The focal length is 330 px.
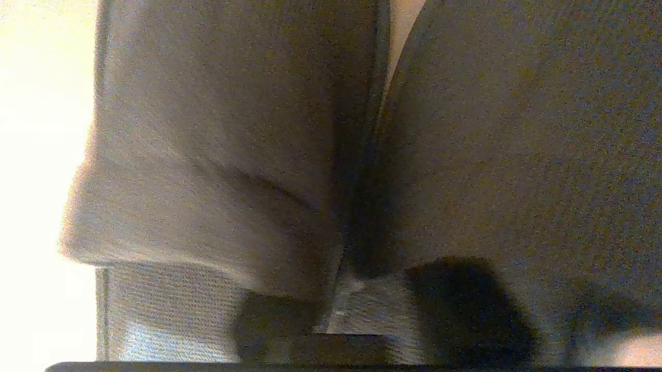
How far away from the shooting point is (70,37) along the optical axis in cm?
13.1

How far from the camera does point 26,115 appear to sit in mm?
136

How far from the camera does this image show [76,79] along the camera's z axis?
132 millimetres

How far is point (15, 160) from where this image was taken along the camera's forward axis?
138 millimetres

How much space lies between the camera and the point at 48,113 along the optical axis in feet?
0.445

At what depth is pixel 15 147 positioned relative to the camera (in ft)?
0.453
